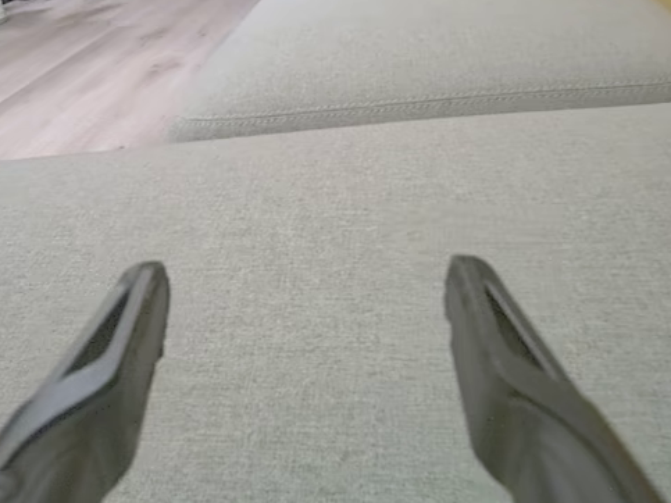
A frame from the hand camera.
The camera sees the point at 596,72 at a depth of 61 cm.
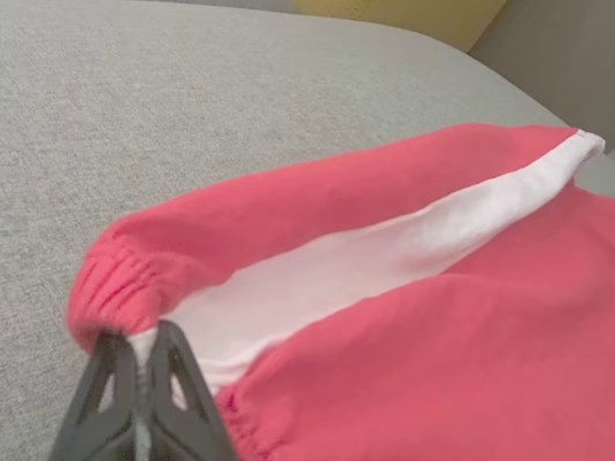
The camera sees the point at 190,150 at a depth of 26 cm.
